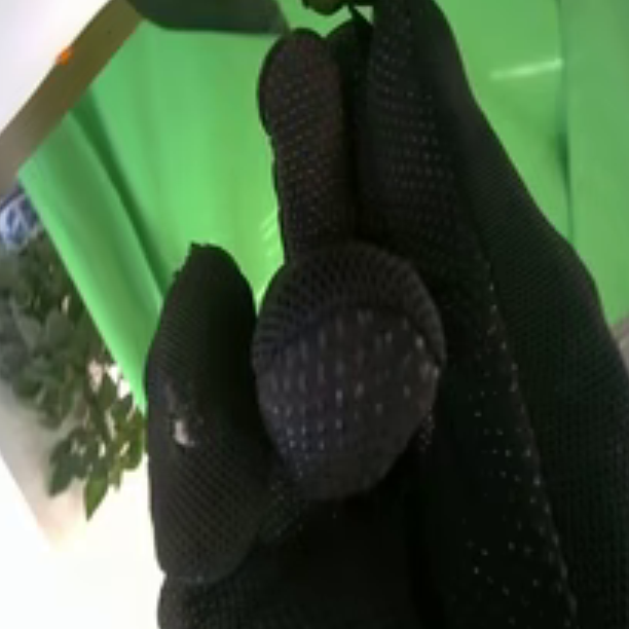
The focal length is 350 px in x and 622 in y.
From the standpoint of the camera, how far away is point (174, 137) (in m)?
1.063

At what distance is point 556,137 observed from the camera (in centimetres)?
101.1

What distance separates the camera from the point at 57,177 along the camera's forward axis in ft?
3.464

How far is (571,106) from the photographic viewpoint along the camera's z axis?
975 millimetres

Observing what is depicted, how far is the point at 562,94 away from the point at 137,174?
4.187 feet

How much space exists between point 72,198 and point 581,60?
1511mm

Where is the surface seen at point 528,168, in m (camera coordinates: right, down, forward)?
(0.635, -0.244, 1.025)

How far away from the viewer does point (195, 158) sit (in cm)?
107.4

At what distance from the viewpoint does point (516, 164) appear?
102.6 centimetres

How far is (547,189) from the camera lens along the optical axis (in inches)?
40.68

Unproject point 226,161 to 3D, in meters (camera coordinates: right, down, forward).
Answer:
(-0.275, -0.268, 1.079)

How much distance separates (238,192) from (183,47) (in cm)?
28.2

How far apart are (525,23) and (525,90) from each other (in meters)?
0.103

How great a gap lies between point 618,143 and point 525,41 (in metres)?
0.309

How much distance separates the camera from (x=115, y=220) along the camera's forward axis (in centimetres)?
109.6

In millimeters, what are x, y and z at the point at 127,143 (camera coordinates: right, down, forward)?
(-581, -300, 1068)

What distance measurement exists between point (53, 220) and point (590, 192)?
63.80 inches

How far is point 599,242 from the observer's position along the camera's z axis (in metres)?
1.035
